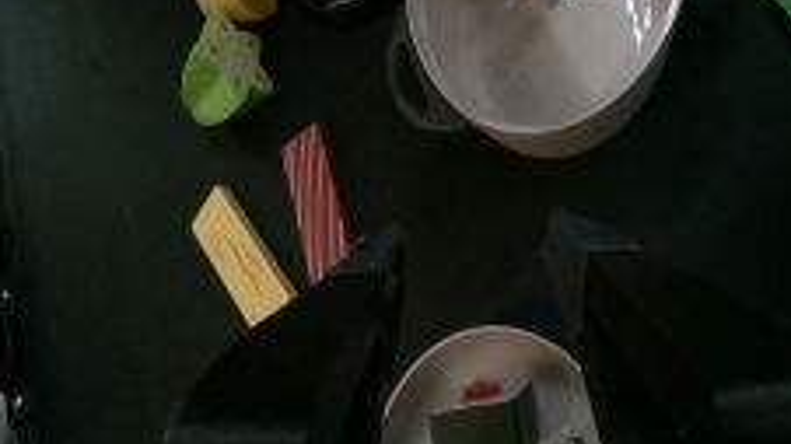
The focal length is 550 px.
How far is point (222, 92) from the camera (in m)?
0.30
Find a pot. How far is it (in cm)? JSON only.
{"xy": [561, 82], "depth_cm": 27.0}
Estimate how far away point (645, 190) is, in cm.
25.3
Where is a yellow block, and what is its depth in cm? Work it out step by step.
Pixel: (222, 228)
Endpoints: (216, 268), (259, 239)
Apparent size = sqrt((259 - 216)^2 + (268 - 239)^2) = 52 px
Actual size ≈ 3.0 cm
Distance = focal length * actual size / apparent size = 550 * 3.0 / 52 = 31.7 cm
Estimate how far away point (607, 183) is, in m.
0.26
